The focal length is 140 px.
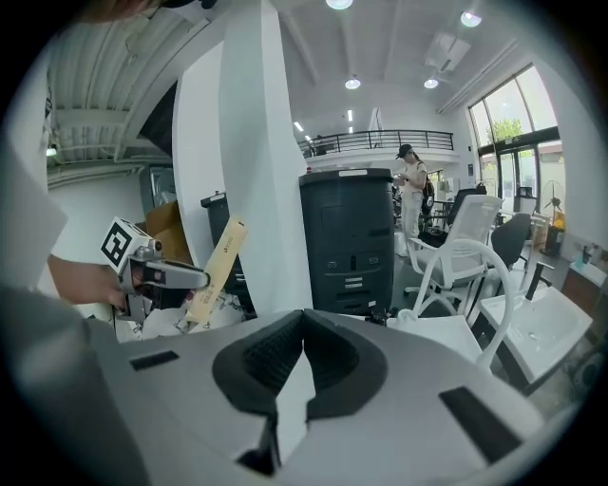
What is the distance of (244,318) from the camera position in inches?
26.52

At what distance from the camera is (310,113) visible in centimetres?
411.1

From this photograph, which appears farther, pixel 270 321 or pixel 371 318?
pixel 371 318

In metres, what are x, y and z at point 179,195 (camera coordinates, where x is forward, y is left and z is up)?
(0.919, 1.009, 0.373)

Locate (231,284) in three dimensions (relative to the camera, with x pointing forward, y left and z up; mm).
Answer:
(1081, 593, -356)

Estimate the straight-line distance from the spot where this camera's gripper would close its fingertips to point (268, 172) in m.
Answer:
0.417

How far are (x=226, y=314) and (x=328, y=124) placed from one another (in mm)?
6310

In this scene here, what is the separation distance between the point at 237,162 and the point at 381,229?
2.370 ft

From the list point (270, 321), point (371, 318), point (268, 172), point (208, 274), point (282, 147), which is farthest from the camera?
point (282, 147)

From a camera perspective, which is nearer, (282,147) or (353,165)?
(282,147)

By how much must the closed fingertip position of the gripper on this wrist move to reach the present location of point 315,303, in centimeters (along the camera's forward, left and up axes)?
(73.3, -8.2, -33.1)

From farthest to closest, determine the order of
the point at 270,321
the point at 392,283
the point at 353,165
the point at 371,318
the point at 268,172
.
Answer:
the point at 353,165
the point at 392,283
the point at 268,172
the point at 371,318
the point at 270,321

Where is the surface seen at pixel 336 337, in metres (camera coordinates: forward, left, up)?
(0.073, -0.019, -0.056)

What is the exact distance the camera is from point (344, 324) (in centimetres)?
8.1

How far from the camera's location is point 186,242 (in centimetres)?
112.0

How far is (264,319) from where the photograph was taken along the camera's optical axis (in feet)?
0.286

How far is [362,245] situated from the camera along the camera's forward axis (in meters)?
0.728

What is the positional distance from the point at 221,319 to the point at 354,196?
32.89 inches

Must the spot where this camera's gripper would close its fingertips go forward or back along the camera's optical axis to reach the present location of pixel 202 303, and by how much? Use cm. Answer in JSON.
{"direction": "forward", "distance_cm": 9.6}

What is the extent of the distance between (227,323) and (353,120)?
648.1 cm

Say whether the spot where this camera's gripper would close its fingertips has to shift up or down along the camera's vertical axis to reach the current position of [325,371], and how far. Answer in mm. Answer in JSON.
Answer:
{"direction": "down", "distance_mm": 37}

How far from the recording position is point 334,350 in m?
0.073

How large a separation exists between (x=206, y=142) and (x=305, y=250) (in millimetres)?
1365

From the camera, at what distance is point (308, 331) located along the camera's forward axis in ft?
0.317

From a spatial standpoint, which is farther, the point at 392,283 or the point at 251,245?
the point at 392,283

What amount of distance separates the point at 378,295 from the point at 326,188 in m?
0.713

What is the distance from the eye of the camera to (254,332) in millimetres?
69
